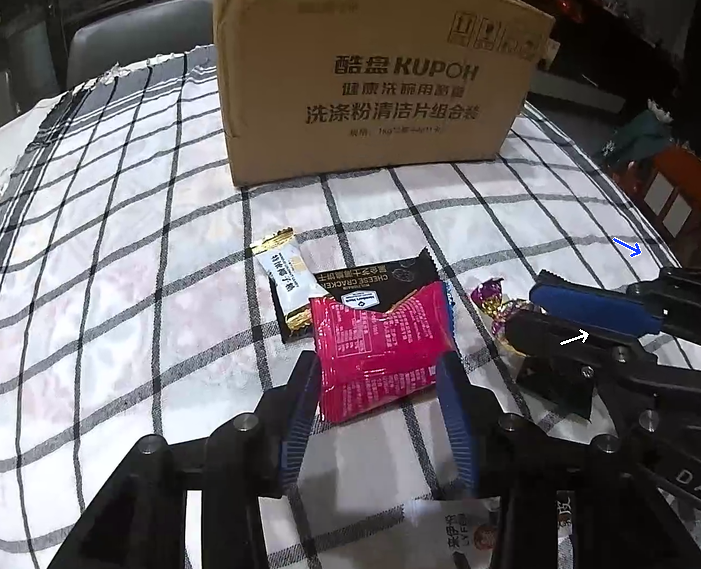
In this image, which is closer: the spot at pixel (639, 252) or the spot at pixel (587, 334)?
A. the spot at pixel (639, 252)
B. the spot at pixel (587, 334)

B. the spot at pixel (587, 334)

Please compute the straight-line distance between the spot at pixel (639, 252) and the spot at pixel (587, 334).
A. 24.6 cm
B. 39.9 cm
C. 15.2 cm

A. 24.6 cm

